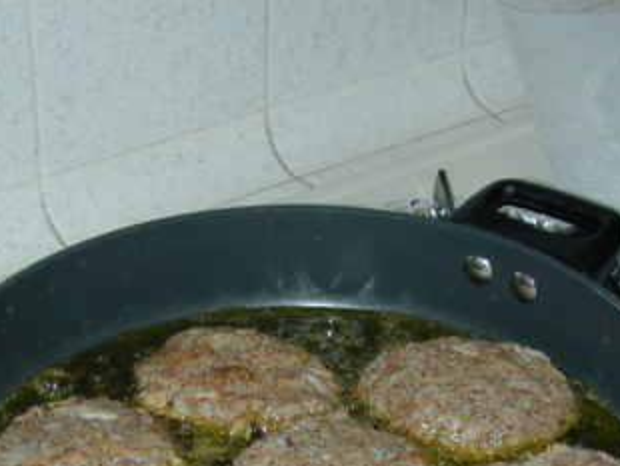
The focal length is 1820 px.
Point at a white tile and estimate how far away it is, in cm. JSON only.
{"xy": [165, 181], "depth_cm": 87.3}
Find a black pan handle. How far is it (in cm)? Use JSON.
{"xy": [565, 237], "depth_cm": 76.2}
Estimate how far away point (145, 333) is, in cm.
76.3
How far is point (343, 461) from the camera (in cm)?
69.5
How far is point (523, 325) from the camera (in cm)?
76.2
